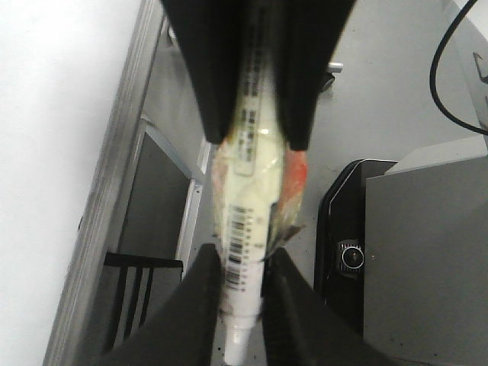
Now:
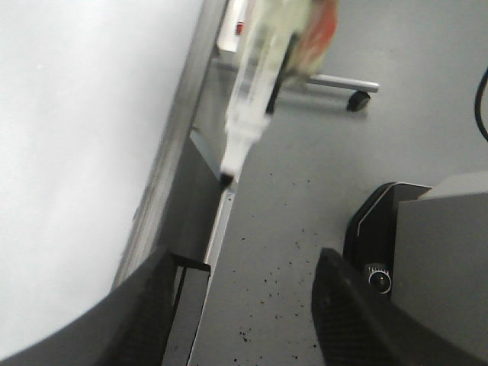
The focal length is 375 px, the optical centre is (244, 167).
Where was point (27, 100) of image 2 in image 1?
out of view
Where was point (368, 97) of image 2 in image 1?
[333, 78]
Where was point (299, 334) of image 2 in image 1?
hidden
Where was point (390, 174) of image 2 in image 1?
[358, 152]
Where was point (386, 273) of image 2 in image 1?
[359, 248]
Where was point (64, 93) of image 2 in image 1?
out of view
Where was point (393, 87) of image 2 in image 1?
[356, 65]
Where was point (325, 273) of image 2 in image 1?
on the gripper
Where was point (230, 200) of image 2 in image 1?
[198, 192]
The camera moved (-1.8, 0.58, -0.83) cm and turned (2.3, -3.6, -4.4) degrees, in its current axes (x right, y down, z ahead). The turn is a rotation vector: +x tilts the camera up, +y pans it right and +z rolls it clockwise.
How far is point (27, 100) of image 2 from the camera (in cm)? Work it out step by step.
In image 1: out of view, so can't triangulate
Depth by eye ~ 21.1 cm
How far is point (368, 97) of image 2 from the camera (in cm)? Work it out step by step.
In image 1: (333, 78)
Lens distortion: small
Without the rotation = (333, 78) rotated by (-2.3, 3.6, 4.4) degrees = (364, 100)
Parallax in x = 364 - 368 = -4 px, too small to triangulate
Depth by eye ~ 111.9 cm
